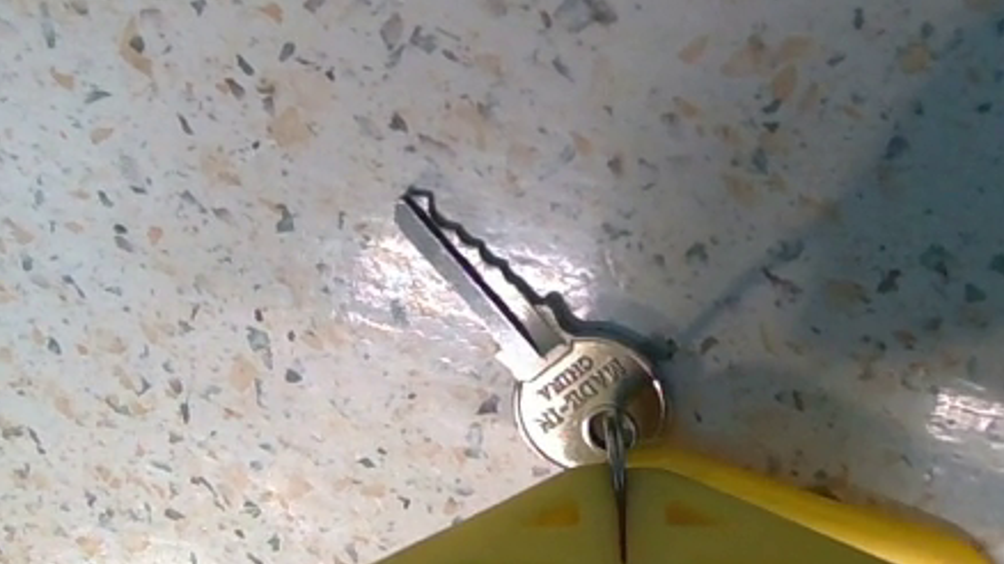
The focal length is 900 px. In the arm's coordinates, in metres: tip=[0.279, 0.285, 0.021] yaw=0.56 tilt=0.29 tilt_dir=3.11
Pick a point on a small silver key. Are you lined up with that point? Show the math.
Small silver key: at (576, 374)
Spot straight below the gripper: (646, 465)
Offset right in the picture ≈ -0.008 m
Offset up in the picture ≈ 0.011 m
Picture right, in the arm's axes = (cos(yaw), sin(yaw)) = (cos(0.56), sin(0.56)) = (0.847, 0.531)
Picture up, in the arm's axes = (-sin(yaw), cos(yaw)) = (-0.531, 0.847)
Move = offset right × picture right + offset up × picture up = -0.008 × (0.847, 0.531) + 0.011 × (-0.531, 0.847) = (-0.013, 0.005) m
New position = tip + move = (0.279, 0.285) + (-0.013, 0.005) = (0.266, 0.290) m
Distance to move = √((-0.013)² + 0.005²) = 0.014 m
Lined up (within 0.02 m)? 0.014 < 0.02, so yes
